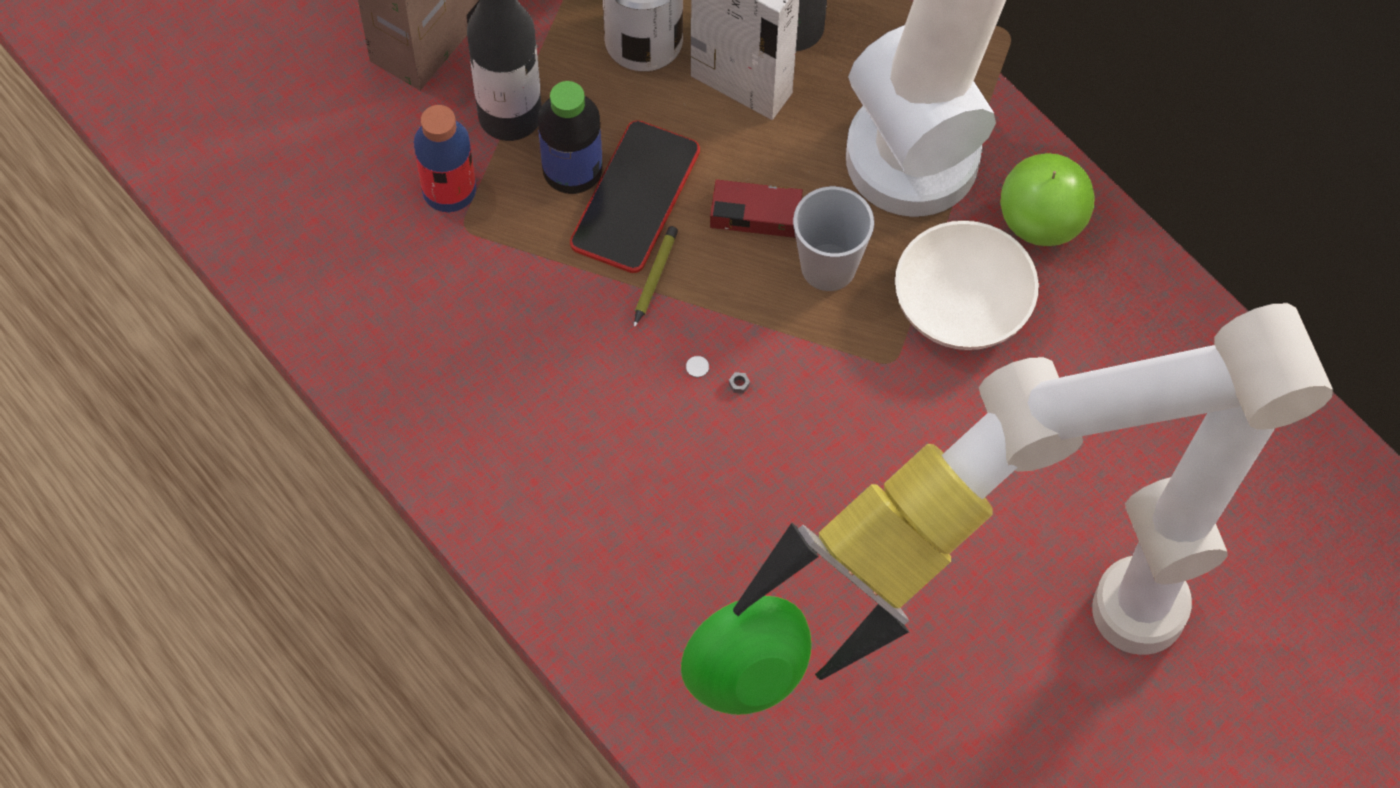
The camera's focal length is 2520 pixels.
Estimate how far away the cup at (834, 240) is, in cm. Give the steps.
Real size ≈ 9.2 cm
Edges: (834, 187), (834, 290)
Size in pixels = 290 − 187 = 103 px
Depth = focal length × real size / size in pixels = 2520 × 9.2 / 103 = 225.1 cm
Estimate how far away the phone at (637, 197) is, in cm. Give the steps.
Real size ≈ 7.1 cm
Edges: (601, 179), (669, 213)
Size in pixels = √((669 − 601)² + (213 − 179)²) = 76 px
Depth = focal length × real size / size in pixels = 2520 × 7.1 / 76 = 235.4 cm
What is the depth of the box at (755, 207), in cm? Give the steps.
Real size ≈ 7.3 cm
Edges: (712, 203), (793, 212)
Size in pixels = √((793 − 712)² + (212 − 203)²) = 81 px
Depth = focal length × real size / size in pixels = 2520 × 7.3 / 81 = 227.1 cm
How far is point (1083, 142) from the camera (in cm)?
300.0
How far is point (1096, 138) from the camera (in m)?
2.969
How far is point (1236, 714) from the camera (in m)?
2.104
